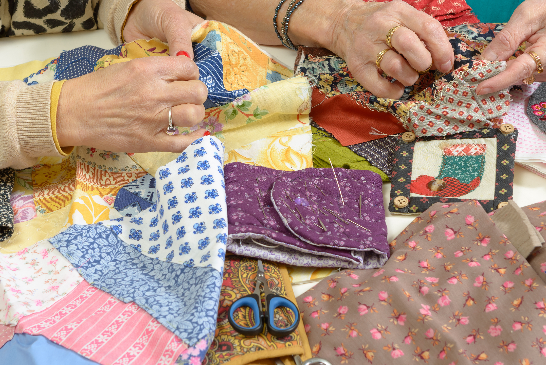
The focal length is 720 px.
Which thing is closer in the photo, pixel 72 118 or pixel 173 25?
pixel 72 118

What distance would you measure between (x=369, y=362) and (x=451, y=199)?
0.31m

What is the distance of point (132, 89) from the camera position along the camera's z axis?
3.31ft

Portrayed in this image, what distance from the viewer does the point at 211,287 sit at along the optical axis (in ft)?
2.51

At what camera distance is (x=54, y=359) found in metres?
0.72

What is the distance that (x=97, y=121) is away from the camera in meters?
1.01

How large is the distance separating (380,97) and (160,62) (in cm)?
34

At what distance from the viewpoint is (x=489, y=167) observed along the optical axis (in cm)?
100

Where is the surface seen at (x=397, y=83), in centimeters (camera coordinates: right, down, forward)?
(19, -15, 111)

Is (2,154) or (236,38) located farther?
(236,38)

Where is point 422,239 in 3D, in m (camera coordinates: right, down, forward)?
(0.18, 0.07, 0.89)

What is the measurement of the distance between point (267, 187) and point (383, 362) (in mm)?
276

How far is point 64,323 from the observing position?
0.76 m

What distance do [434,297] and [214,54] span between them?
1.72 feet

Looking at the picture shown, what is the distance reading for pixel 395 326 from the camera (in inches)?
31.3

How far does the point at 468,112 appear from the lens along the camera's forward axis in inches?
41.2

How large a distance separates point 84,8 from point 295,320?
2.71 ft

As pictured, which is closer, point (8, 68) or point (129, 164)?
point (129, 164)

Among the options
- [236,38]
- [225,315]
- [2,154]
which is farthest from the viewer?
[236,38]

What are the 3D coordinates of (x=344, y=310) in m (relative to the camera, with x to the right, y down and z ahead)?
(0.08, 0.14, 0.81)

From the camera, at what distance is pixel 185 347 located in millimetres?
720

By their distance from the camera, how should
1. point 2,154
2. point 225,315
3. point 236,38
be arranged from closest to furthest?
point 225,315 < point 2,154 < point 236,38

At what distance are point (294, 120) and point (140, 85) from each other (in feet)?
0.76
